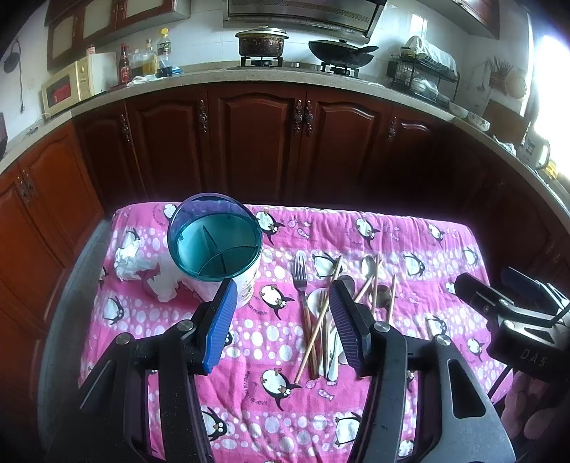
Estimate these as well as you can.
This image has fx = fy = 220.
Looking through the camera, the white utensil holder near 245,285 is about 27.4 cm away.
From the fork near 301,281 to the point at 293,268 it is 2.8 cm.
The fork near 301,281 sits 36.8 cm from the camera.
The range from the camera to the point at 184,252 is 27.4 cm.
